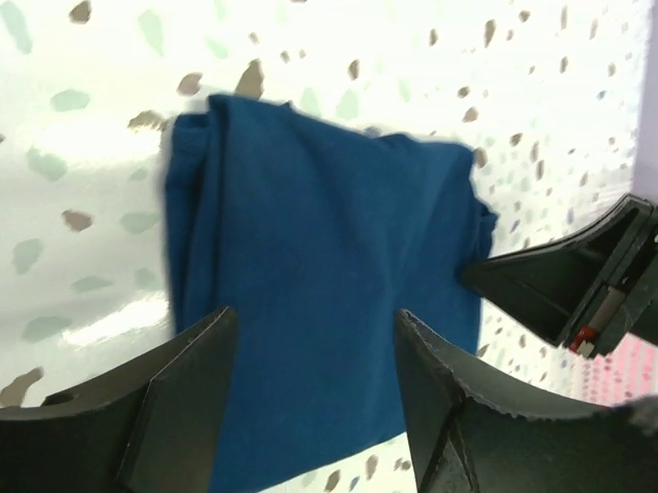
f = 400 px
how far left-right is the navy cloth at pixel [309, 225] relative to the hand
0.5 cm to the left

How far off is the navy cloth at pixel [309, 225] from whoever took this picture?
about 21.4 cm

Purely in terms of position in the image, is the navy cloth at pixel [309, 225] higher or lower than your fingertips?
higher

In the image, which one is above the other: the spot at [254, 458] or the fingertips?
the fingertips

